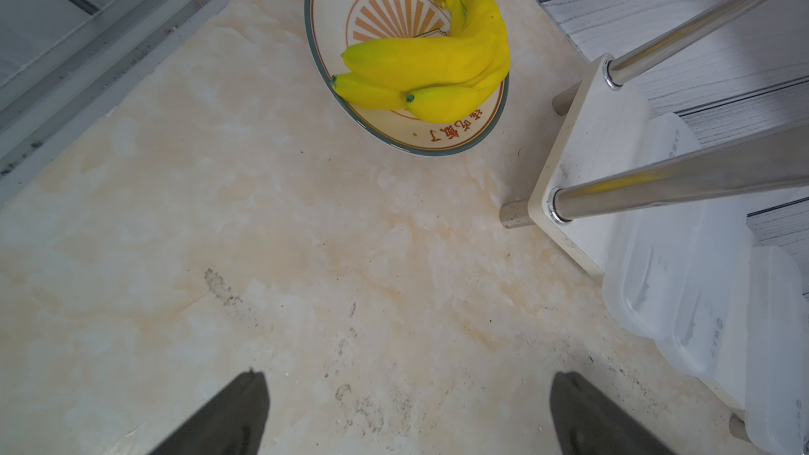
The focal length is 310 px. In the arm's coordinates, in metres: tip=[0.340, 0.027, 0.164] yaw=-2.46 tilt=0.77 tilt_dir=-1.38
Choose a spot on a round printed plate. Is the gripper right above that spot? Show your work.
Round printed plate: at (369, 1)
Spot straight below the gripper: (315, 316)
Offset right in the image ≈ 0.032 m
Offset up in the image ≈ 0.254 m
Image right, in the arm's axes = (cos(yaw), sin(yaw)) = (cos(-2.46), sin(-2.46)) = (-0.777, -0.630)
Image up, in the arm's axes = (-sin(yaw), cos(yaw)) = (0.630, -0.777)
Move = offset right × image right + offset up × image up = 0.032 × (-0.777, -0.630) + 0.254 × (0.630, -0.777) = (0.135, -0.218) m
Target = tip + move = (0.340, 0.027) + (0.135, -0.218) = (0.475, -0.191) m
Distance to move = √(0.135² + (-0.218)²) = 0.256 m
Lined up (within 0.02 m)? 0.256 ≥ 0.02, so no
